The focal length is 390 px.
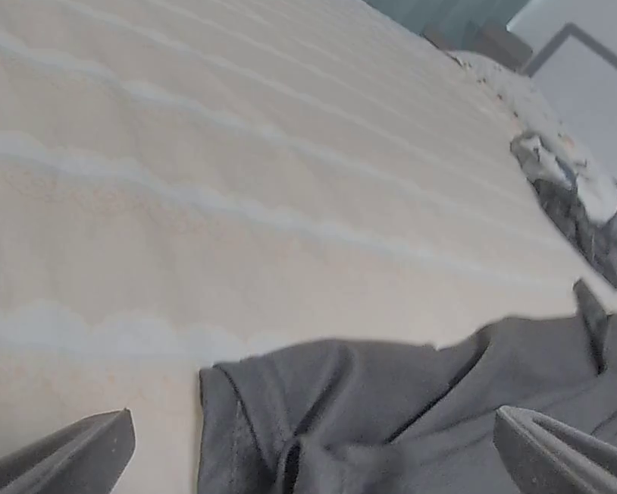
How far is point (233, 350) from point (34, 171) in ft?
0.358

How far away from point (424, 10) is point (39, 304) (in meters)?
1.926

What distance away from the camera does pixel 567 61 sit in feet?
4.609

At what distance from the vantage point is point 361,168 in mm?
306

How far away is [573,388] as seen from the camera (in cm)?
24.6

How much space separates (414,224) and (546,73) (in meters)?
1.689

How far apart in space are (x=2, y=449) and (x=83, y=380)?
3.2cm

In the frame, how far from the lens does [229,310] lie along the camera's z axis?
0.518ft

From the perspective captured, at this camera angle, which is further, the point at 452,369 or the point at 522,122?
the point at 522,122

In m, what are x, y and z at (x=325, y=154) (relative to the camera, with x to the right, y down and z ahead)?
(0.013, -0.068, 0.286)

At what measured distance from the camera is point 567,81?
138.5cm

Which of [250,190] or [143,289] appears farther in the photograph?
[250,190]

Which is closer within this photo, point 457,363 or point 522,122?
point 457,363

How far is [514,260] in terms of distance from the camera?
15.05 inches

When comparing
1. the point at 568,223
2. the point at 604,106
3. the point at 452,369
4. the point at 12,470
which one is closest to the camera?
the point at 12,470

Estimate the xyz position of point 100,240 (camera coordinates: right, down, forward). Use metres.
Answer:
(-0.080, -0.002, 0.142)

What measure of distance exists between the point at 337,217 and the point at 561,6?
2046 millimetres

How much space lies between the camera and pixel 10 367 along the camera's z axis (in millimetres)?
98

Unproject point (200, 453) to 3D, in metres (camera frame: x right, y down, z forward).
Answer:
(-0.035, 0.066, 0.117)

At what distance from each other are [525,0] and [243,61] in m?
2.015

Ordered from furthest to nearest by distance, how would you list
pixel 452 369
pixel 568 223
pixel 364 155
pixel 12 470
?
pixel 568 223
pixel 364 155
pixel 452 369
pixel 12 470

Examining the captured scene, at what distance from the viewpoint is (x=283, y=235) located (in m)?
0.205

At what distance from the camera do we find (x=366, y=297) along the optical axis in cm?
21.2
